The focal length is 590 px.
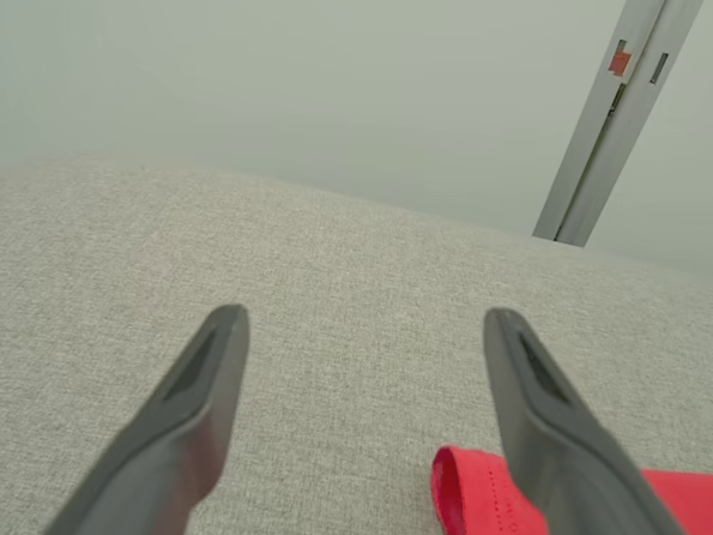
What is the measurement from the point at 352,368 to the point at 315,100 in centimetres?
53.5

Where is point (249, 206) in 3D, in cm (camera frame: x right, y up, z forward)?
(-7.7, 4.4, 42.2)

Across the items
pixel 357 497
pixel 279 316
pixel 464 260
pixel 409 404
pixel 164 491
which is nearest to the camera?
pixel 164 491

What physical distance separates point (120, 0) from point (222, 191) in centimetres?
42.1

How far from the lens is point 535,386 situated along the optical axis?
0.086 meters

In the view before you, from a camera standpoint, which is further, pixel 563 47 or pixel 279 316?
pixel 563 47

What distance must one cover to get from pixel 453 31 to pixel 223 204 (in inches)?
16.52

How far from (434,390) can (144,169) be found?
30.5 cm

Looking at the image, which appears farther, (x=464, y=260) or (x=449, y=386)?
(x=464, y=260)

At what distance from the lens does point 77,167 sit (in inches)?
17.64

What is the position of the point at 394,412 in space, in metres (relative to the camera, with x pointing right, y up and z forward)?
(0.018, -0.067, 0.266)

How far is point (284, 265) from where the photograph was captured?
0.355 meters

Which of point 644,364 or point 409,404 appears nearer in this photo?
point 409,404

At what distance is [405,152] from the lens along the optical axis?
30.38 inches

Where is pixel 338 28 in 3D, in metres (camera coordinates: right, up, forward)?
(-0.021, 0.286, 0.707)

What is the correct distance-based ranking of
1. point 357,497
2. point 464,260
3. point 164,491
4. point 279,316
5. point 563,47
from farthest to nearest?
point 563,47
point 464,260
point 279,316
point 357,497
point 164,491

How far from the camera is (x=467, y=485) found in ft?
0.671

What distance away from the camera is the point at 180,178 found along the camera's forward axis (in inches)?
17.85

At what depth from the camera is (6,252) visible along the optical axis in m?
0.324

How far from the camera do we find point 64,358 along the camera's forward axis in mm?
258

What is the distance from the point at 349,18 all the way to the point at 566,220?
0.389 meters

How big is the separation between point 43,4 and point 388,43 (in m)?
0.431

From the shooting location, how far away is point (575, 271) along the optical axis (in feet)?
1.420
